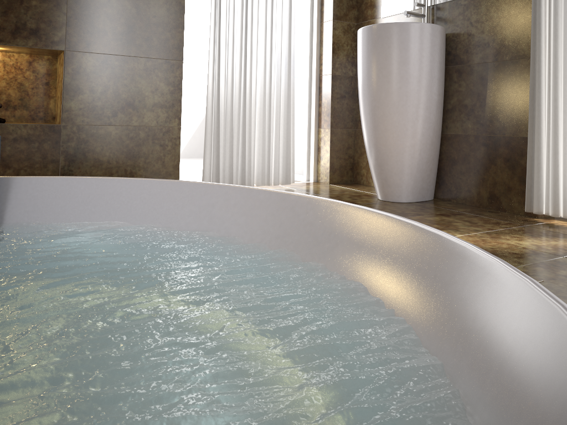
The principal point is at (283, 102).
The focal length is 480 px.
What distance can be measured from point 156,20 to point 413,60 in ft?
4.38

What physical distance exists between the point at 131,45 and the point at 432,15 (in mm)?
1636

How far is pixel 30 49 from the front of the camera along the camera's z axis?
2288 mm

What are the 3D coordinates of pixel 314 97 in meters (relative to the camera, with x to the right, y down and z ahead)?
(0.21, -0.03, 3.21)

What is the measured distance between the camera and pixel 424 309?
0.75 meters

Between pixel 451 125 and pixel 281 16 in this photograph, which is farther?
pixel 281 16

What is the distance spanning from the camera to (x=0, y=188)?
142cm

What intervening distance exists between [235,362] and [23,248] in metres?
0.73

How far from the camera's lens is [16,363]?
1.99ft

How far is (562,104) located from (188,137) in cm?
388

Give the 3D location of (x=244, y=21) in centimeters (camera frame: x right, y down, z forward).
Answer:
(-22, -47, 276)

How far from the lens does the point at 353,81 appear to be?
10.5ft

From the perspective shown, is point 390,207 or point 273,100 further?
point 273,100

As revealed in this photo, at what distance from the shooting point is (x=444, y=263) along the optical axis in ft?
2.55

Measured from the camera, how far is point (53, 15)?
228 cm

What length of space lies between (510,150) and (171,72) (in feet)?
5.69

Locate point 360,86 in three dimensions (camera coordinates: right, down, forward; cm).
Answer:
(41, -9, 251)

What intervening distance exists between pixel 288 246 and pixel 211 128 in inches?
59.7

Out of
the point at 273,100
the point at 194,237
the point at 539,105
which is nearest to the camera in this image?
the point at 194,237

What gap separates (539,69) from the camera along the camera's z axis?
81.5 inches

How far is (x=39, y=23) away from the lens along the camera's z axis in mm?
2245

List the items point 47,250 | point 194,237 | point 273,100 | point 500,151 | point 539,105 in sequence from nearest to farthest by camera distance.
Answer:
point 47,250 < point 194,237 < point 539,105 < point 500,151 < point 273,100

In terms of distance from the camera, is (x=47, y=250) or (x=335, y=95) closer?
(x=47, y=250)
